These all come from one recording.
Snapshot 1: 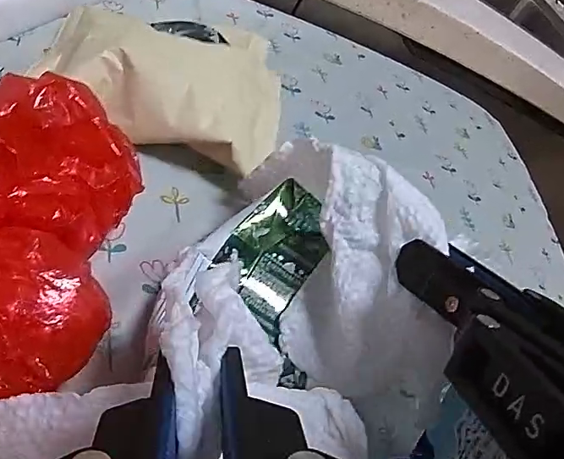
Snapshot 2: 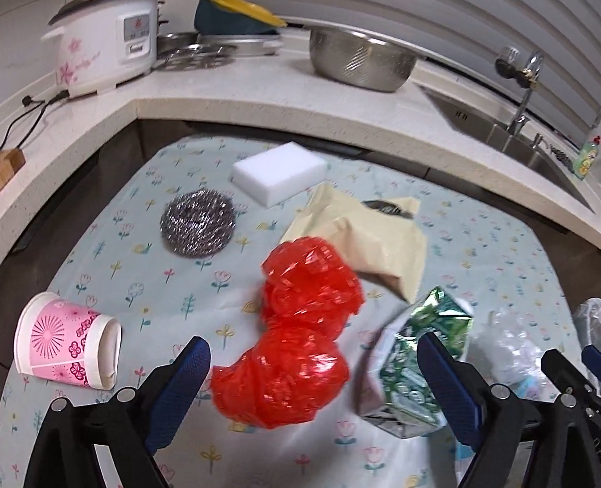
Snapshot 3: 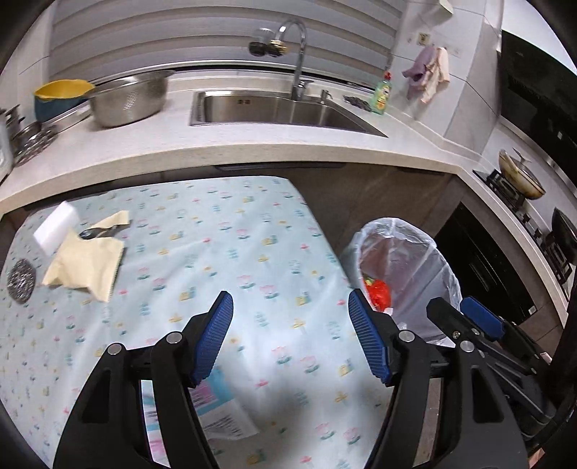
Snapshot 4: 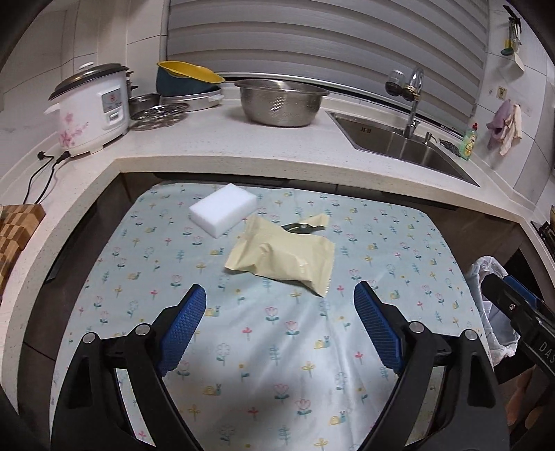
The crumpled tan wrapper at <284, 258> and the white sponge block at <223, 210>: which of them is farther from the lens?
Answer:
the white sponge block
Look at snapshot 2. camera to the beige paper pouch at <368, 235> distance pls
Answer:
0.245m
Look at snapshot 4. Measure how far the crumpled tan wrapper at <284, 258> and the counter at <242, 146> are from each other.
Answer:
0.267m
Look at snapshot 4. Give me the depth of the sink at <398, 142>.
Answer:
0.796m
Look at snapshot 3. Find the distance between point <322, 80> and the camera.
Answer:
0.863m
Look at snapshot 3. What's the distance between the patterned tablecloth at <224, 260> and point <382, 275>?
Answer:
0.363m
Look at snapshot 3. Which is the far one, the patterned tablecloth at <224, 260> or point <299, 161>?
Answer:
point <299, 161>
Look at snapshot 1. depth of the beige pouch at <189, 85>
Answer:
0.253m
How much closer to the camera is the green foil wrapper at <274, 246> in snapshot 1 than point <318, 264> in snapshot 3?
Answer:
0.082m
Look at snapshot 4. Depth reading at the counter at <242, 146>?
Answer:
0.416m
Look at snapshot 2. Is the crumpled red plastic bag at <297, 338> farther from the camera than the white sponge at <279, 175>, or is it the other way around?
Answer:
the white sponge
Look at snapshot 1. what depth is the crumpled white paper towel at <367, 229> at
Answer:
0.204m
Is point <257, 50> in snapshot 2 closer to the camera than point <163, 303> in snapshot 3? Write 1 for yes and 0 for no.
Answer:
0
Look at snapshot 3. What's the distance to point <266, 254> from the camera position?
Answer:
0.294m
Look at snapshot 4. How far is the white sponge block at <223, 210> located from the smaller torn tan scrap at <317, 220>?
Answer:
0.151m
